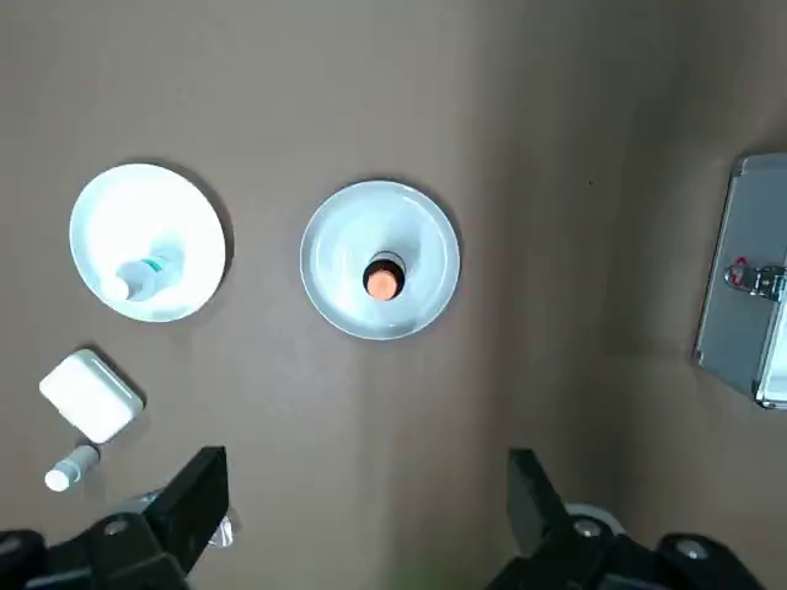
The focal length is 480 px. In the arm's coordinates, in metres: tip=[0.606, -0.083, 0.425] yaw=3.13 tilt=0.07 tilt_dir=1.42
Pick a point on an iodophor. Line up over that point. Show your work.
Iodophor: pixel (384, 279)
Spot straight below the gripper: (396, 288)
Offset right in the image ~ -0.012 m
Offset up in the image ~ 0.009 m
Image right, in the arm's axes = (cos(yaw), sin(yaw)) = (cos(3.13), sin(3.13)) = (-1.000, 0.012)
Image up, in the arm's axes = (-sin(yaw), cos(yaw)) = (-0.012, -1.000)
Move = offset right * image right + offset up * image up = -0.012 * (-1.000, 0.012) + 0.009 * (-0.012, -1.000) = (0.012, -0.009) m
New position = tip + move = (0.606, -0.083) + (0.012, -0.009) = (0.618, -0.092) m
Length of the move = sqrt(0.012**2 + (-0.009)**2) = 0.015 m
Lined up before the move (within 0.02 m)? 0.015 < 0.02, so yes
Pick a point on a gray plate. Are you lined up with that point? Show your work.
Gray plate: pixel (423, 234)
Spot straight below the gripper: (396, 288)
Offset right in the image ~ 0.029 m
Offset up in the image ~ 0.047 m
Image right, in the arm's axes = (cos(yaw), sin(yaw)) = (cos(3.13), sin(3.13)) = (-1.000, 0.012)
Image up, in the arm's axes = (-sin(yaw), cos(yaw)) = (-0.012, -1.000)
Move = offset right * image right + offset up * image up = 0.029 * (-1.000, 0.012) + 0.047 * (-0.012, -1.000) = (-0.030, -0.047) m
New position = tip + move = (0.606, -0.083) + (-0.030, -0.047) = (0.576, -0.130) m
Length of the move = sqrt((-0.030)**2 + (-0.047)**2) = 0.056 m
Lined up (within 0.02 m)? 0.056 >= 0.02, so no
